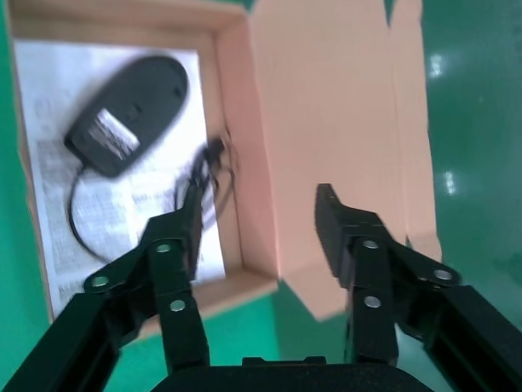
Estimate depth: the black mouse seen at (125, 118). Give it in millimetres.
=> 292 mm
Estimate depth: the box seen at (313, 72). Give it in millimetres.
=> 340 mm
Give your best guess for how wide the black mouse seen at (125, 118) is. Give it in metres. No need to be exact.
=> 0.06 m
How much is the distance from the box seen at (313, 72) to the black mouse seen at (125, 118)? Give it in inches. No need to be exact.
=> 7 in
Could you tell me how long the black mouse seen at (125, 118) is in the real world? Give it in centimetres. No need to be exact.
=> 12 cm
